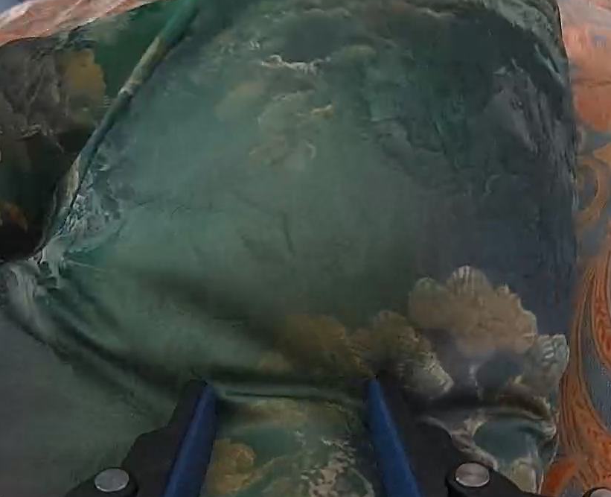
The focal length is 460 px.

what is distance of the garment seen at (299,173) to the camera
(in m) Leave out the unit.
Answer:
0.115
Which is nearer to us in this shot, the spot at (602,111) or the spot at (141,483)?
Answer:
spot at (141,483)
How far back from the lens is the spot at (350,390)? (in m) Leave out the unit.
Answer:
0.104
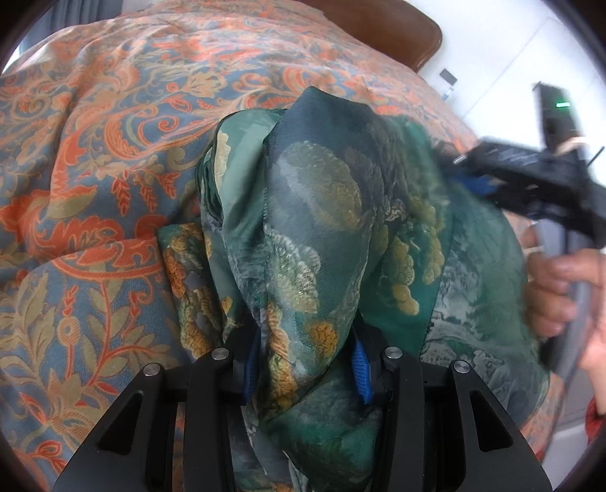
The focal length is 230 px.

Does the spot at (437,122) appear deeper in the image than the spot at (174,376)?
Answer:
yes
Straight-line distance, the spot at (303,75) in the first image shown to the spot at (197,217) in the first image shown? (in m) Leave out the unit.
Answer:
0.053
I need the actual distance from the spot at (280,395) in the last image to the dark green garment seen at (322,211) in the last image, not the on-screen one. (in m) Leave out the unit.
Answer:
0.070
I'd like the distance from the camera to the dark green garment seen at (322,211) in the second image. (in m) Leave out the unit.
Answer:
0.075
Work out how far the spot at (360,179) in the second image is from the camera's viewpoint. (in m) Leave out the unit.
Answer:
0.083
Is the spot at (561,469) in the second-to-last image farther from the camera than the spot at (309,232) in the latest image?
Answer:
yes
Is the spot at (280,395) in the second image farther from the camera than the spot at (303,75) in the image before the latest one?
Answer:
no
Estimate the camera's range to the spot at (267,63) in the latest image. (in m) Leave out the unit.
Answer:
0.219
